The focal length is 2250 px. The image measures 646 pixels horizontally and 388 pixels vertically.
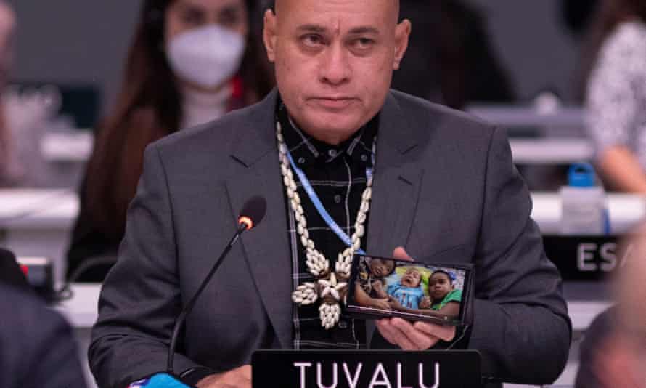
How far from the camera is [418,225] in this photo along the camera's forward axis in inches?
157

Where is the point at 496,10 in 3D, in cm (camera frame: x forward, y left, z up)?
(1948, -150, 159)

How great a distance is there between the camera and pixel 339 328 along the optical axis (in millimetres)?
3932

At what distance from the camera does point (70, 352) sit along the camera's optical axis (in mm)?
2107

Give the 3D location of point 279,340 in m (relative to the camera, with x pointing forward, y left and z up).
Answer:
(3.90, 0.08, -0.25)

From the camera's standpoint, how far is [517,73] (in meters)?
19.8

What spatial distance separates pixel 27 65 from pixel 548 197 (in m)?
12.6

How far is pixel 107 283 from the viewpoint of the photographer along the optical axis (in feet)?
13.1

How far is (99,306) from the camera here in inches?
159

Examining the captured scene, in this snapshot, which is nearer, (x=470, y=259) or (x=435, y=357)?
(x=435, y=357)

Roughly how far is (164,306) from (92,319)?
1030 millimetres

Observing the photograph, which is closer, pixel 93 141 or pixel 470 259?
pixel 470 259

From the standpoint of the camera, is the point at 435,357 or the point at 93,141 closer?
the point at 435,357

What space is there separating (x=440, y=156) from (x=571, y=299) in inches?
42.6

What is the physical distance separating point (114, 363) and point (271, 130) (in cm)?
64

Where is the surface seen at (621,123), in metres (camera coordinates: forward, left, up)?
(7.93, -1.05, 0.25)

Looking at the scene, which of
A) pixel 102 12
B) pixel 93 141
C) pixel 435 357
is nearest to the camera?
pixel 435 357

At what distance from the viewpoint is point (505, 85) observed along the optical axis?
15.7 metres

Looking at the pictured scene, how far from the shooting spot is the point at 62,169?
13.4m

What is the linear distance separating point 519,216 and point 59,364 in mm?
2024

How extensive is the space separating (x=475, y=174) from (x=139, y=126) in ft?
9.82

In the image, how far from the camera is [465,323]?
10.6ft

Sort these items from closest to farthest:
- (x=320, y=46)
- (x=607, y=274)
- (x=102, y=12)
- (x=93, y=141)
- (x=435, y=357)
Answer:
(x=435, y=357) < (x=320, y=46) < (x=607, y=274) < (x=93, y=141) < (x=102, y=12)
